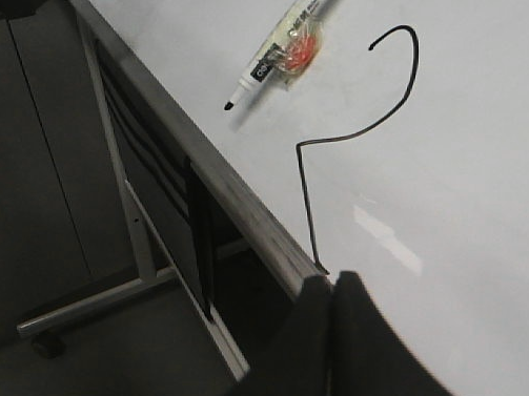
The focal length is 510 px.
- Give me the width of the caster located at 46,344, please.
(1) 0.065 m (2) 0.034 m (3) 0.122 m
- (1) 0.065 m
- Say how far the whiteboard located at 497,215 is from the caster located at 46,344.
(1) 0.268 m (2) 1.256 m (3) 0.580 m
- (2) 1.256 m
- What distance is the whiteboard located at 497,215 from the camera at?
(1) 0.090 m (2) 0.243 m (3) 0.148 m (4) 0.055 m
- (2) 0.243 m
